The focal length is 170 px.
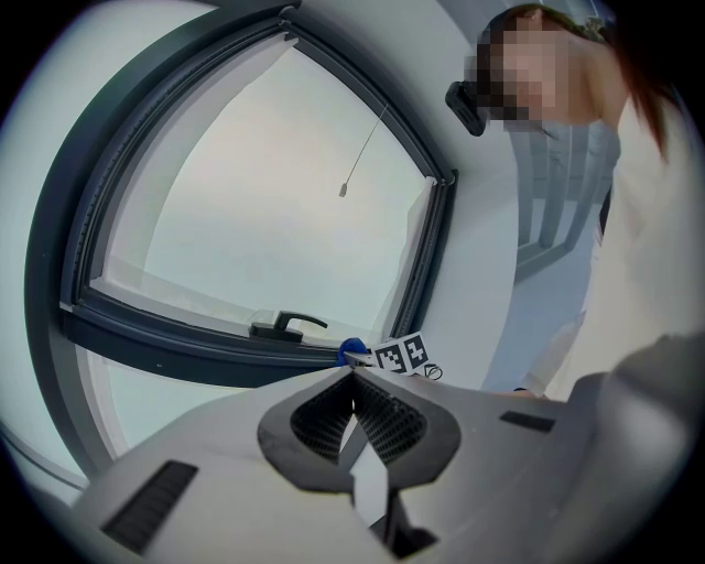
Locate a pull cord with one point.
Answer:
(344, 190)

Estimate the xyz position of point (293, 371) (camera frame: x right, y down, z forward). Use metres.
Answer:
(-0.122, 0.187, 0.318)

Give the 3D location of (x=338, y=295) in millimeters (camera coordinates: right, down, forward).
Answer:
(-34, 33, 449)

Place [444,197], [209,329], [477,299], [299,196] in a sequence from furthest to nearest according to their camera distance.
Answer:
[444,197] → [477,299] → [299,196] → [209,329]

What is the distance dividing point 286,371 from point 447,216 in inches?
29.35

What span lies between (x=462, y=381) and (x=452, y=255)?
1.392 ft

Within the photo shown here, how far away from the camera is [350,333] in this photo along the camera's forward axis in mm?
499

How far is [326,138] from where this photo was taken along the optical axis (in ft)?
1.11

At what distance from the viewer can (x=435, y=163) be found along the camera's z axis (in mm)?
515

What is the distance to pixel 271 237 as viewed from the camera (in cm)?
32.0

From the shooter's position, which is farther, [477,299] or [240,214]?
[477,299]

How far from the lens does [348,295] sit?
0.47 m

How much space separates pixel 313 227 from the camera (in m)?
0.37

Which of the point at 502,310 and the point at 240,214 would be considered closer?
the point at 240,214

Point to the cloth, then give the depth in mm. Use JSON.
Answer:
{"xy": [353, 347], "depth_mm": 390}

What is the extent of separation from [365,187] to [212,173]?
14.80 inches

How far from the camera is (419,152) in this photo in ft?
1.58

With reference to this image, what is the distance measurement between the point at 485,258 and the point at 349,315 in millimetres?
476

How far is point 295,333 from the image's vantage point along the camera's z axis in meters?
0.35
